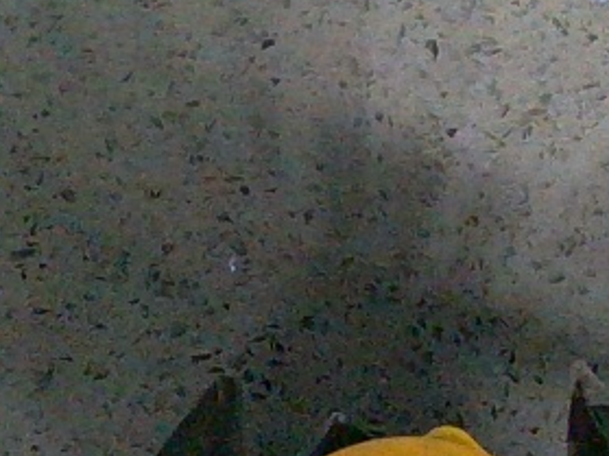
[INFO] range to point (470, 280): 16.5cm
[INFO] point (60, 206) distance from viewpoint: 17.6cm
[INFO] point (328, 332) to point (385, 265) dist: 1.7cm
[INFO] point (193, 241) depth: 17.1cm
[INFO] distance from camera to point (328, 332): 16.3cm
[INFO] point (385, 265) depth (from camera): 16.7cm
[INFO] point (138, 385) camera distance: 16.2cm
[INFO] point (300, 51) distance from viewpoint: 18.6cm
